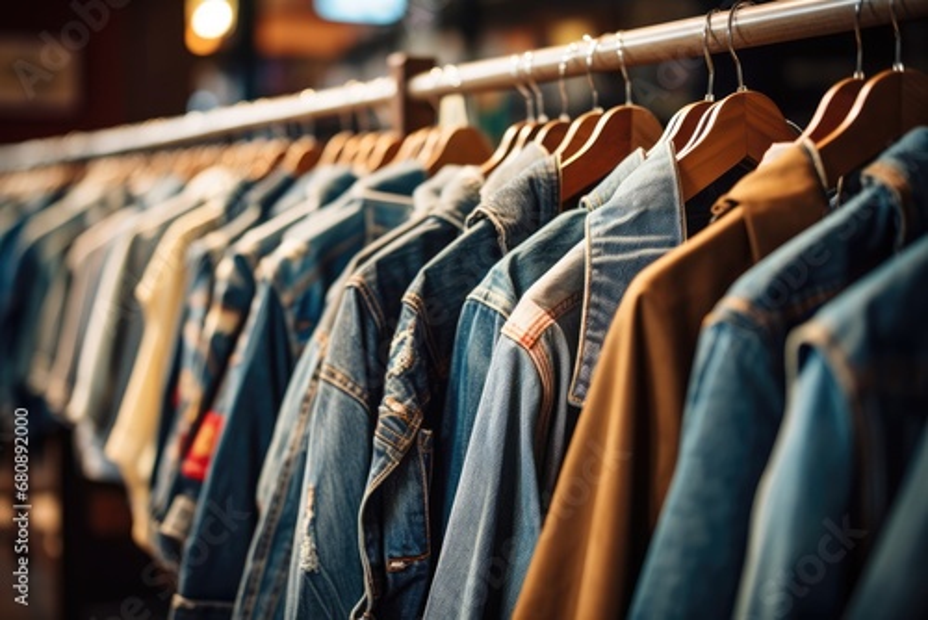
Q: The denim jacket located at (214, 368) — how long is it? Roughly is fine.
A: Roughly 0.6 m.
Q: Along its longest axis, how long is the hanger hook located at (708, 56)? Roughly is fine.
A: Around 0.1 m long.
Q: Range to the wooden hanger located at (609, 142)? Roughly is fine.
A: Around 1.7 m.
